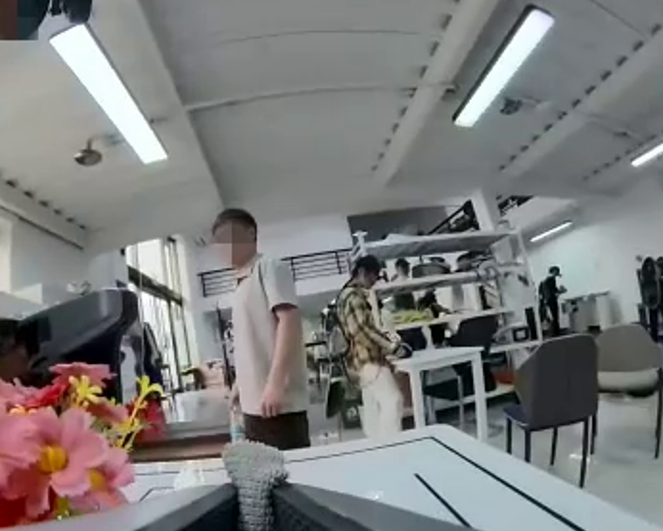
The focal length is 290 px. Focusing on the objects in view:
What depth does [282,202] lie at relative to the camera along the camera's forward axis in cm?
388.0

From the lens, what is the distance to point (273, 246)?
5.83 meters

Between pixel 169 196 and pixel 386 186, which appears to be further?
pixel 386 186

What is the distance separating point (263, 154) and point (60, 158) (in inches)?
77.25

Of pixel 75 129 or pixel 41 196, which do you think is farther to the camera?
pixel 41 196

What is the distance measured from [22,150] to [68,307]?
292.5 centimetres

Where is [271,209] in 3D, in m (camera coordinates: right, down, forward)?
(-0.776, -0.754, 3.871)

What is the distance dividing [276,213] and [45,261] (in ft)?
9.57

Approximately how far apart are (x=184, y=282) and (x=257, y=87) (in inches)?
192.28

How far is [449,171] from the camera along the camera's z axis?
410.0 centimetres

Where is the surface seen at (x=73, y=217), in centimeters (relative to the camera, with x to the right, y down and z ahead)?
(-299.9, -77.8, 269.5)

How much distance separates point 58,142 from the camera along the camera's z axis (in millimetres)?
1760

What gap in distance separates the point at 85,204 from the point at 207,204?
147.4 cm

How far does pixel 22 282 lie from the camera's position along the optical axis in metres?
1.86

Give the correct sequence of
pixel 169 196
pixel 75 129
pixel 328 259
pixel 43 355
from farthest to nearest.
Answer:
pixel 328 259 > pixel 169 196 > pixel 75 129 > pixel 43 355

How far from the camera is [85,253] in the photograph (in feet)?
10.00

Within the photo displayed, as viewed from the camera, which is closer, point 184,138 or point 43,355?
point 43,355

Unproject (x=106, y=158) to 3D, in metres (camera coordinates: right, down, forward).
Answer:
(-1.968, -1.124, 2.189)

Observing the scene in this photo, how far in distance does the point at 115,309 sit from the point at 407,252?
3.50m

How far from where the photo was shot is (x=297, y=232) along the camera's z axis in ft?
19.81

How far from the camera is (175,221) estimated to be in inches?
132.32

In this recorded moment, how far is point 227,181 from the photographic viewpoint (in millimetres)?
3273

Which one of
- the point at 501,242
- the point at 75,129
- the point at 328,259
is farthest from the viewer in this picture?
the point at 328,259
